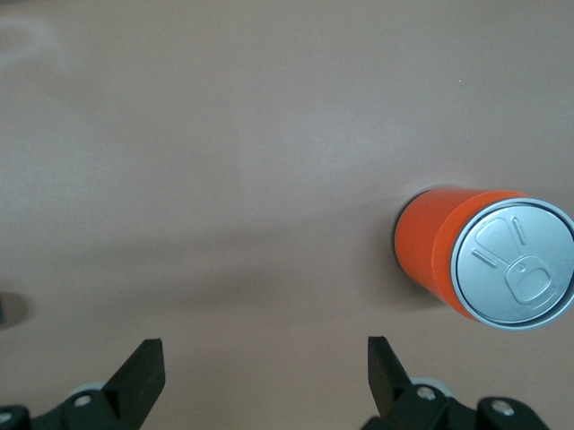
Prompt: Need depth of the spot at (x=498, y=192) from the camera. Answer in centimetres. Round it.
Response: Roughly 43 cm

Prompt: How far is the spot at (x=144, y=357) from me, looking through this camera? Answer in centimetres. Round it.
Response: Roughly 13 cm

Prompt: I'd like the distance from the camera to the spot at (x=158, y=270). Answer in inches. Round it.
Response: Roughly 24 in

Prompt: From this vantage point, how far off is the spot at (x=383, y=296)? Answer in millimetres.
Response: Roughly 618 mm

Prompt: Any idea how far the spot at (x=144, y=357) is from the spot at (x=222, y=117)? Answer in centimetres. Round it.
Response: Roughly 51 cm

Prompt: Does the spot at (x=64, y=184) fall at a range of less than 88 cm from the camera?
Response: Yep

